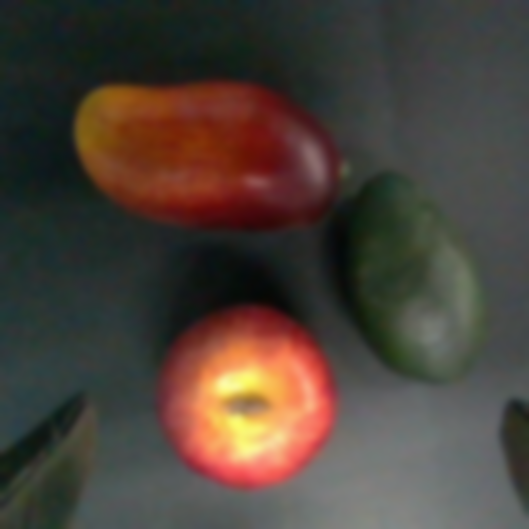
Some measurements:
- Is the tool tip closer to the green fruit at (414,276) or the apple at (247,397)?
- The apple
